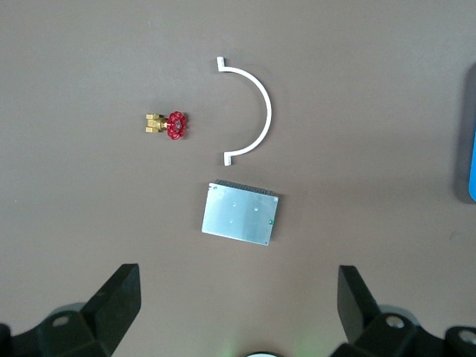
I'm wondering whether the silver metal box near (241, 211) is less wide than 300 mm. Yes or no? Yes.
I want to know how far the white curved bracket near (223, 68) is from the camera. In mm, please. 599 mm.
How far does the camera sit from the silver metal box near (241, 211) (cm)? Looks like 62.6 cm.
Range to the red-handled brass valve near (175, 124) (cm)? Around 60.6 cm.
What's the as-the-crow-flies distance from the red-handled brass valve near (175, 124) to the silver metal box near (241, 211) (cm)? 19.9 cm or so.
